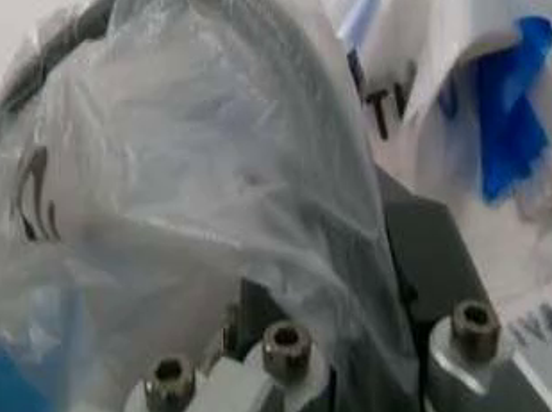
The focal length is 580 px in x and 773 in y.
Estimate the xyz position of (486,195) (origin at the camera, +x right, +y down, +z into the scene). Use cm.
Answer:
(14.5, -0.5, 39.9)

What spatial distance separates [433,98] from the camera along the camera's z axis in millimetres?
343

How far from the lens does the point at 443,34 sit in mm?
349

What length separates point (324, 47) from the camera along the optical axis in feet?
0.42

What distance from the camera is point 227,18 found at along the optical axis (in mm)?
135

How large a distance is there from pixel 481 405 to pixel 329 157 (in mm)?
48

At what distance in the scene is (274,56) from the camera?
0.13 meters

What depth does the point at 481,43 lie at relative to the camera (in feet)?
1.12

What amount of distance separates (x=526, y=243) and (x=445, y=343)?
330 millimetres

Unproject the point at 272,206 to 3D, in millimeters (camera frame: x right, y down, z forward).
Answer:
(-1, 0, 116)

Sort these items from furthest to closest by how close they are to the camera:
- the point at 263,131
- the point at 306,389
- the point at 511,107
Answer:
the point at 511,107 → the point at 263,131 → the point at 306,389

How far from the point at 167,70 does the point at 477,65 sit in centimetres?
30.8

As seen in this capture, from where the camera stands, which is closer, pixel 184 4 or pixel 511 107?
pixel 184 4

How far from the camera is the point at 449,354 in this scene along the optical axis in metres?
0.09

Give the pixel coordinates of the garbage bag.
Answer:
[170, 148]

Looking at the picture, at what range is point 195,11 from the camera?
13.8 cm
